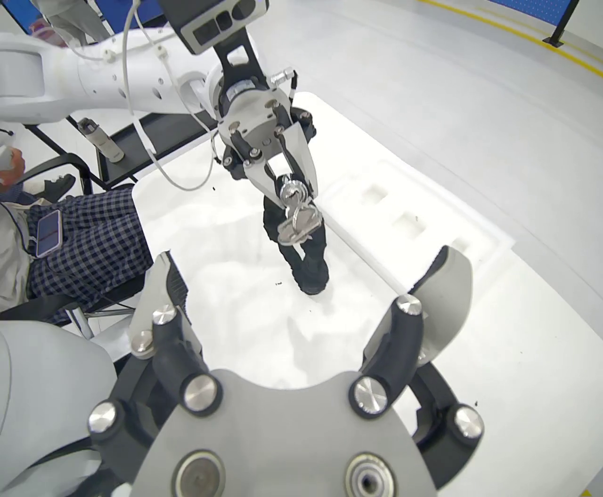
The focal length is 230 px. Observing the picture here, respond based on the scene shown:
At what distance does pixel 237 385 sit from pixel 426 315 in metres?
0.07

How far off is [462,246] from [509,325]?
14.9cm

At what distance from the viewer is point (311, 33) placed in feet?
7.00

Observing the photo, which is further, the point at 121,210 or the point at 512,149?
the point at 512,149

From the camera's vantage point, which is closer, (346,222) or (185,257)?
(346,222)

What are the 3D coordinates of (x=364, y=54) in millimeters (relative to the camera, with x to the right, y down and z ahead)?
(625, -1608, 1811)

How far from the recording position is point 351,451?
49 millimetres

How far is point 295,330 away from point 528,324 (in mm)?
396

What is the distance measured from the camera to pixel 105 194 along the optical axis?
0.69 metres

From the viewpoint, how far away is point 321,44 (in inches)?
78.60

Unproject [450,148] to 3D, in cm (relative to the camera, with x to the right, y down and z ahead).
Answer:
(92.8, -54.7, 124.9)

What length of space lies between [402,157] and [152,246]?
1327mm

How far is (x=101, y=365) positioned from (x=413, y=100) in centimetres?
200.6

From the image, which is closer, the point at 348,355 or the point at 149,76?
the point at 149,76

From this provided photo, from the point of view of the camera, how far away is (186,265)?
486mm

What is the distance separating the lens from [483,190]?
1.10m

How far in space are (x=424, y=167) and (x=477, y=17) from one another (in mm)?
2190

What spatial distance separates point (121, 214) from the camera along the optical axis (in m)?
0.67

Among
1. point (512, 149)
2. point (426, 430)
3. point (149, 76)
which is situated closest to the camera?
point (426, 430)

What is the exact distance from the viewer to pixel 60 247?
0.59 m

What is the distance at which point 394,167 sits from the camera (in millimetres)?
470

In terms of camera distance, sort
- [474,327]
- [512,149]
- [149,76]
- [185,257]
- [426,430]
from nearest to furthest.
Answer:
1. [426,430]
2. [149,76]
3. [474,327]
4. [185,257]
5. [512,149]

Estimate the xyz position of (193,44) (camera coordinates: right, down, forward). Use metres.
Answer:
(-0.068, -0.139, 0.148)
